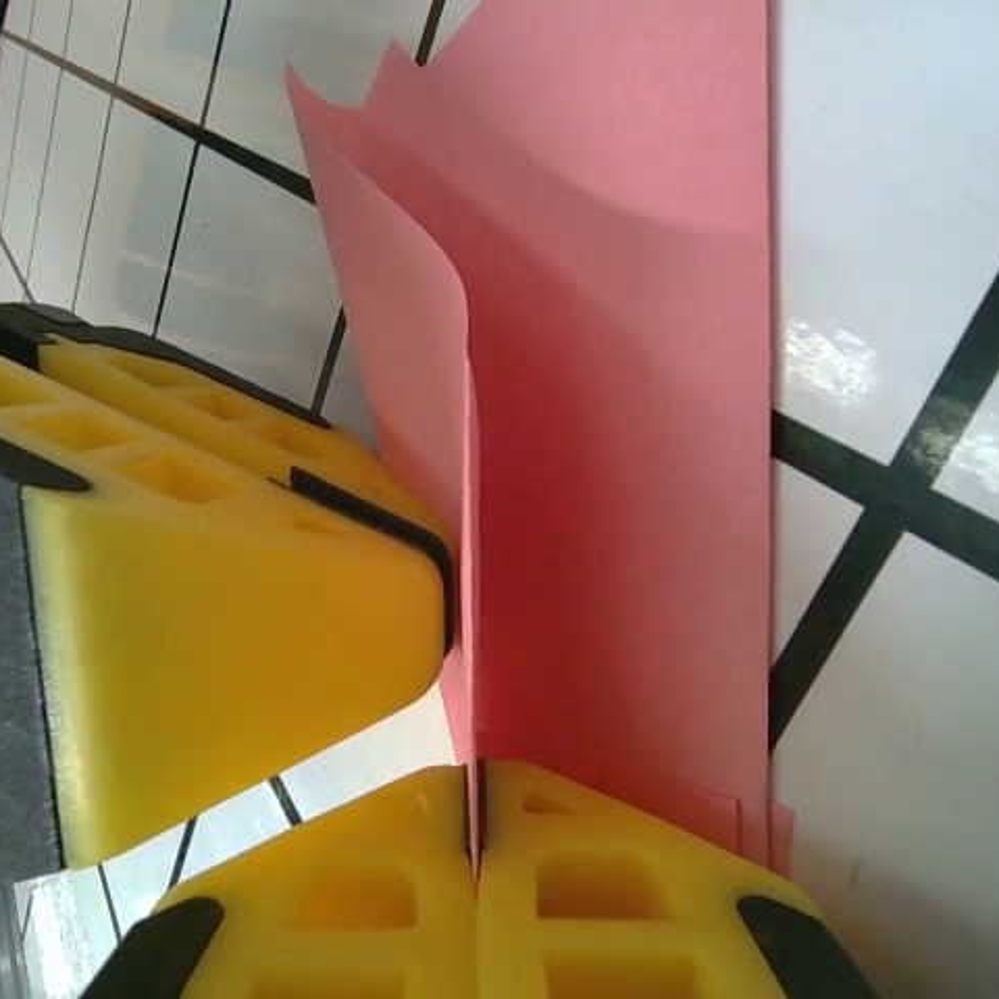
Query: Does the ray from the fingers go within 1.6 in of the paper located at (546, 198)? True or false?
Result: False
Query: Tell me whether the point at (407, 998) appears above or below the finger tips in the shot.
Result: The point at (407, 998) appears below the finger tips in the shot.
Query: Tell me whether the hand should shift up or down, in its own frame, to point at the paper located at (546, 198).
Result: It's up in the gripper's frame.
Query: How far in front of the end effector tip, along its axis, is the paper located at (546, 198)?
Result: The paper located at (546, 198) is 1.7 in ahead.
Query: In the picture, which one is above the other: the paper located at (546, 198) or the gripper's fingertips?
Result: The paper located at (546, 198) appears above the gripper's fingertips in the picture.
